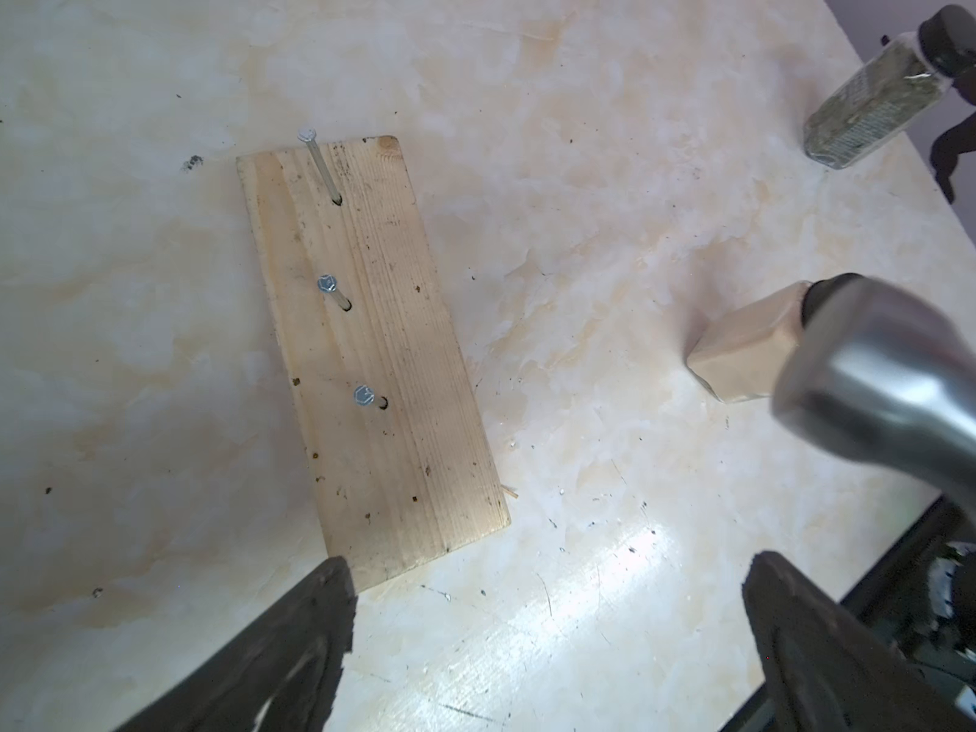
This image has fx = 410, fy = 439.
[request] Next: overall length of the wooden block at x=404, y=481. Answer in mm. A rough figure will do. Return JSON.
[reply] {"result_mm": 168}
